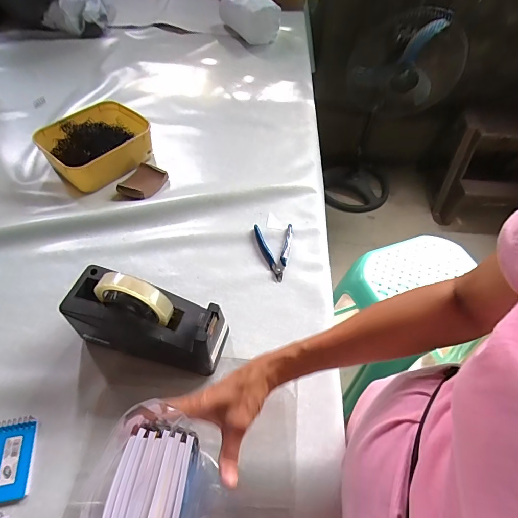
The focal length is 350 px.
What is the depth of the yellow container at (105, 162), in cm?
73.4
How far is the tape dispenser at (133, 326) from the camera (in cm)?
46.6
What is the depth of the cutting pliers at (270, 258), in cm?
61.9
